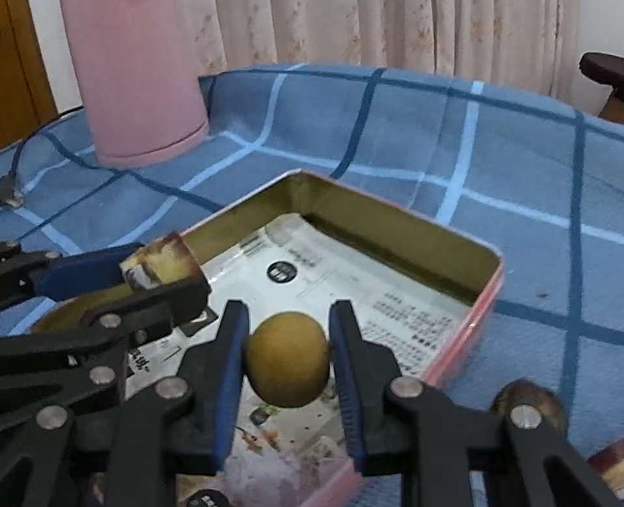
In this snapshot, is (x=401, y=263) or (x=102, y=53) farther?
(x=102, y=53)

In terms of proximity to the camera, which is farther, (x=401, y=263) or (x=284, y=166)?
(x=284, y=166)

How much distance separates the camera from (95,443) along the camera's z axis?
2.55 inches

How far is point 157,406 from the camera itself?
2.83 inches

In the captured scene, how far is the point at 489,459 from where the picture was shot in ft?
0.226

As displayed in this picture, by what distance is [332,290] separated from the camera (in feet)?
0.768

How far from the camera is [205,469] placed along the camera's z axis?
6.7 cm

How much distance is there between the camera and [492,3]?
1.314 m

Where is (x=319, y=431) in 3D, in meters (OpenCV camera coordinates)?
(0.004, 0.081, 0.167)

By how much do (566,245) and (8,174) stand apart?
55.0 cm

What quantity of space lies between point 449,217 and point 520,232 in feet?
0.181

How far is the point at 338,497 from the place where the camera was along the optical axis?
0.394 ft

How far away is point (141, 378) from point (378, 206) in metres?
0.162

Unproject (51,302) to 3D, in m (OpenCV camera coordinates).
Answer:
(-0.177, 0.038, 0.230)

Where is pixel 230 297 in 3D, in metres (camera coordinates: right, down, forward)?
(-0.048, 0.027, 0.231)

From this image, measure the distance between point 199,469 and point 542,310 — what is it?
210 mm

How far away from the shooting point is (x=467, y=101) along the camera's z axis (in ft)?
1.067

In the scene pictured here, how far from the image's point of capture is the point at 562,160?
28.3cm

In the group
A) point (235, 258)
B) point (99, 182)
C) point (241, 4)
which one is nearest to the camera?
point (235, 258)

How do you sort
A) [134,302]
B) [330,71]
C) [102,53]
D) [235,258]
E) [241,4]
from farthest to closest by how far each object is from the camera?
[241,4] > [330,71] > [102,53] > [235,258] > [134,302]

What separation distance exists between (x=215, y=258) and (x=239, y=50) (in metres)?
0.947

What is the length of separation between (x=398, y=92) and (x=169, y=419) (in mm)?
356

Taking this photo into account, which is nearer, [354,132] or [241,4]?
[354,132]
